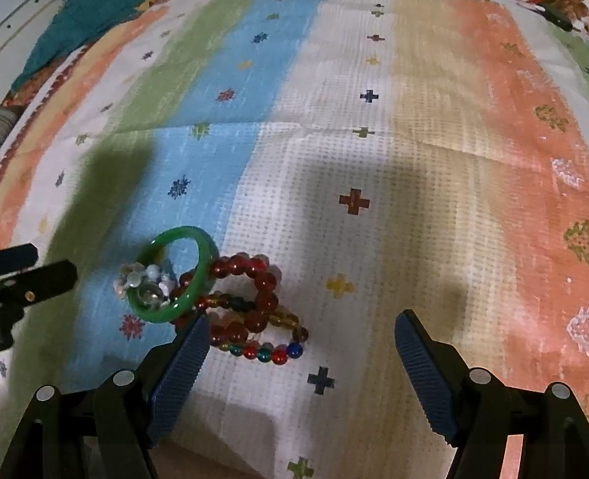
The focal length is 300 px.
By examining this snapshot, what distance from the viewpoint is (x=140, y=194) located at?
24.1 centimetres

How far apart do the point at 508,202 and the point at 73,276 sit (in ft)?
0.94

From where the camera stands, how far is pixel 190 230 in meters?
0.21

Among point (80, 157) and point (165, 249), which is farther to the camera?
point (80, 157)

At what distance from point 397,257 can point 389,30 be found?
284 millimetres

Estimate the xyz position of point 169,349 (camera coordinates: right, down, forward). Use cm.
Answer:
(-4.2, 3.6, 9.0)

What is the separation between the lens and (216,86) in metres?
0.28

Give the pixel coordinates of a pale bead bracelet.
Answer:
(142,281)

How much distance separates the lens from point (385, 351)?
0.16m

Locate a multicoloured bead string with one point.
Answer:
(268, 353)

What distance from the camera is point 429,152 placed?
0.666 ft

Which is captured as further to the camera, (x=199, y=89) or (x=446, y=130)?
(x=199, y=89)

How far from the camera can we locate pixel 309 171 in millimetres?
213

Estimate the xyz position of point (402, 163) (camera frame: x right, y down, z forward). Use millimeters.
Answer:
(77, -55, 202)

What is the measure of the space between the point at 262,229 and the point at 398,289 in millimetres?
95

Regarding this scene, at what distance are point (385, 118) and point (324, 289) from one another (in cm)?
14.7

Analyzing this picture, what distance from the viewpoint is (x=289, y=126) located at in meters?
0.24

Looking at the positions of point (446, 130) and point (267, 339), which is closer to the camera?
point (267, 339)

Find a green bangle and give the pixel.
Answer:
(182, 231)

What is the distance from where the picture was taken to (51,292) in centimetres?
12.4
